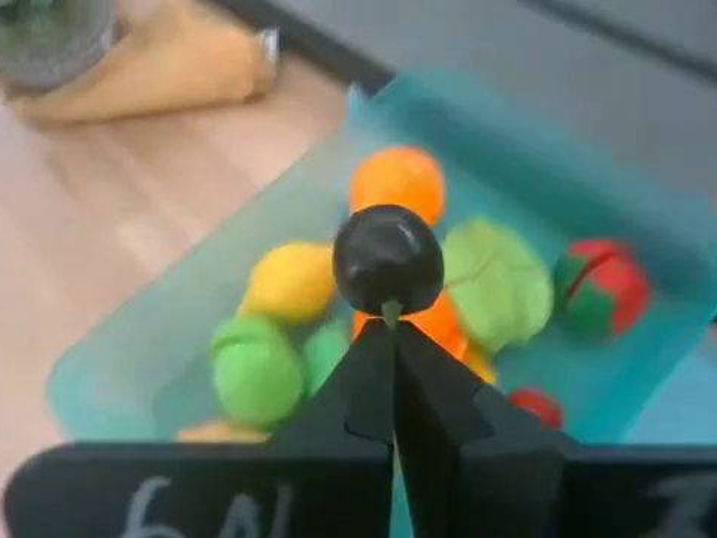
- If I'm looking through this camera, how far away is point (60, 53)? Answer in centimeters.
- 33.8 cm.
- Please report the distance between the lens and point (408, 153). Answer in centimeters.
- 26.3 cm.
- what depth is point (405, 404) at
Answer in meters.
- 0.086 m.
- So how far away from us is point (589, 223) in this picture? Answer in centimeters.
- 26.3 cm.
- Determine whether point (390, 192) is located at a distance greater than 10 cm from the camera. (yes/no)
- Yes.
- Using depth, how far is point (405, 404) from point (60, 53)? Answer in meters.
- 0.381 m.
